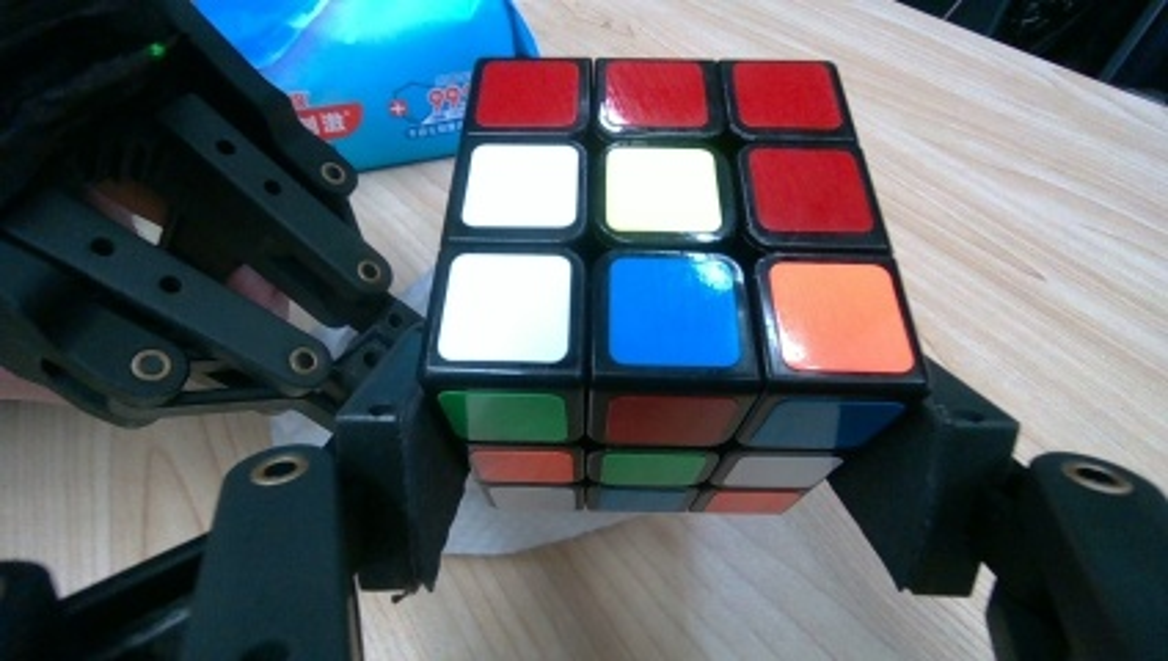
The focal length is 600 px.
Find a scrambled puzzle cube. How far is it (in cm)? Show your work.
Location: (670, 359)
Edge pixels: (436, 285), (899, 285)
Span in the image = 899 − 436 = 463 px
Actual span ≈ 4.9 cm
Distance = focal length × actual span / span in the image = 600 × 4.9 / 463 = 6.3 cm
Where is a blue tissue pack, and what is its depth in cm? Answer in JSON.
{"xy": [367, 61], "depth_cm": 21.5}
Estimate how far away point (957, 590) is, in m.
0.067
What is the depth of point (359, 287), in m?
0.115
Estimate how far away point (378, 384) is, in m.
0.066
